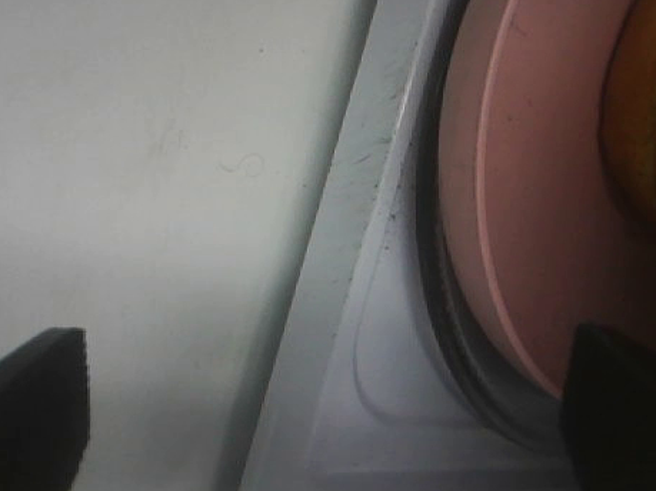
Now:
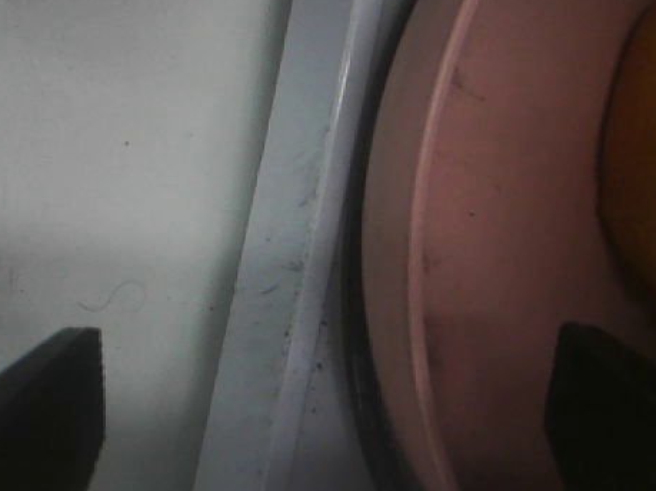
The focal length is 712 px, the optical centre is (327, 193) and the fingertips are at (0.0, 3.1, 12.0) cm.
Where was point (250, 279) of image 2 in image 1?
[346, 153]
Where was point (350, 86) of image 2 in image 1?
[434, 15]
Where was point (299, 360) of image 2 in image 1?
[383, 206]
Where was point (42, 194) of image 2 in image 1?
[204, 80]
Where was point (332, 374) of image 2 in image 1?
[401, 224]
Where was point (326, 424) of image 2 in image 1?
[394, 259]
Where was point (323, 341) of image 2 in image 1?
[397, 200]
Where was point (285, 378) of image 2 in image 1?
[373, 216]
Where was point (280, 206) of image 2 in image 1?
[373, 100]
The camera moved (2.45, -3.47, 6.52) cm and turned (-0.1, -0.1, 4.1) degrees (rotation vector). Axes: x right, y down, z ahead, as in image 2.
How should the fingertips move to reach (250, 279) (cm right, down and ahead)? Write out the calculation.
In image 1: (346, 153)
Lens distortion: small
Without the rotation = (346, 153) rotated by (0.1, 0.1, -4.1) degrees = (344, 150)
Disparity in y = 150 − 279 = -129 px
Pixels from centre = 150 − 193 = -43 px
Depth = (focal length × move down − pixels from centre × move ahead) / disparity = (712 × (-3.47) − (-43) × 6.52) / (-129) = (-2470.64 − (-280.36)) / (-129) = -2190.28 / (-129) = 17.0 cm
Right of the camera = (x − centre x) × depth / focal length = (250 − 327) × 17.0 / 712 = -1.8 cm
Down from the camera = (y − centre y) × depth / focal length = (279 − 193) × 17.0 / 712 = 2.1 cm
From the fingertips = (right, down, depth) − fingertips = (-1.8, 2.1, 17.0) − (0.0, 3.1, 12.0) = (-1.8, -1.0, 5.0) cm
Is that point where the fingertips would close? no
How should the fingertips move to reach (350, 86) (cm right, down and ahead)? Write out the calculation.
In image 1: (434, 15)
Lens distortion: small
Without the rotation = (434, 15) rotated by (0.1, 0.1, -4.1) degrees = (422, 6)
Disparity in y = 6 − 86 = -80 px
Pixels from centre = 6 − 193 = -187 px
Depth = (focal length × move down − pixels from centre × move ahead) / disparity = (712 × (-3.47) − (-187) × 6.52) / (-80) = (-2470.64 − (-1219.24)) / (-80) = -1251.4 / (-80) = 15.6 cm
Right of the camera = (x − centre x) × depth / focal length = (350 − 327) × 15.6 / 712 = 0.5 cm
Down from the camera = (y − centre y) × depth / focal length = (86 − 193) × 15.6 / 712 = -2.3 cm
From the fingertips = (right, down, depth) − fingertips = (0.5, -2.3, 15.6) − (0.0, 3.1, 12.0) = (0.5, -5.4, 3.6) cm
Is that point where the fingertips would close? no
